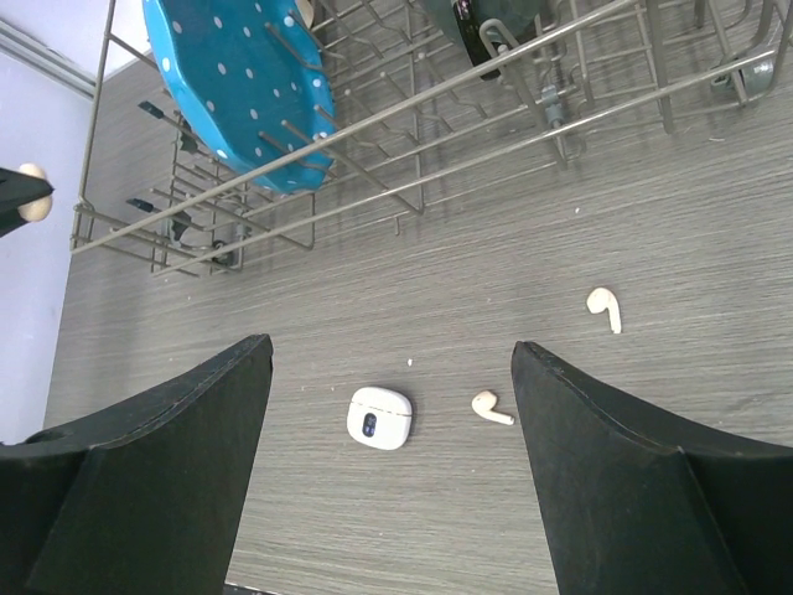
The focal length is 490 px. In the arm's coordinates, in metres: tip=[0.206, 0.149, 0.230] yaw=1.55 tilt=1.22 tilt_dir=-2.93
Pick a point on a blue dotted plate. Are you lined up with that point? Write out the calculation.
Blue dotted plate: at (232, 77)
Going straight down, the gripper lands at: (563, 400)
Gap right in the picture ~ -0.163 m
Gap up in the picture ~ 0.211 m
Picture right, in the arm's axes = (cos(yaw), sin(yaw)) = (cos(1.55), sin(1.55)) = (0.021, 1.000)
Picture up, in the arm's axes = (-sin(yaw), cos(yaw)) = (-1.000, 0.021)
Move = gap right * picture right + gap up * picture up = -0.163 * (0.021, 1.000) + 0.211 * (-1.000, 0.021) = (-0.214, -0.159) m
Goal = tip + move = (0.206, 0.149) + (-0.214, -0.159) = (-0.008, -0.010) m
Distance to move = sqrt((-0.214)**2 + (-0.159)**2) = 0.267 m
Lined up (within 0.02 m)? 0.267 >= 0.02, so no
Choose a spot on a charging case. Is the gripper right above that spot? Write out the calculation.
Charging case: at (381, 412)
Going straight down, the gripper lands at: (563, 400)
Gap right in the picture ~ -0.131 m
Gap up in the picture ~ -0.007 m
Picture right, in the arm's axes = (cos(yaw), sin(yaw)) = (cos(1.55), sin(1.55)) = (0.021, 1.000)
Picture up, in the arm's axes = (-sin(yaw), cos(yaw)) = (-1.000, 0.021)
Move = gap right * picture right + gap up * picture up = -0.131 * (0.021, 1.000) + (-0.007) * (-1.000, 0.021) = (0.004, -0.131) m
Goal = tip + move = (0.206, 0.149) + (0.004, -0.131) = (0.210, 0.018) m
Distance to move = sqrt(0.004**2 + (-0.131)**2) = 0.131 m
Lined up (within 0.02 m)? 0.131 >= 0.02, so no
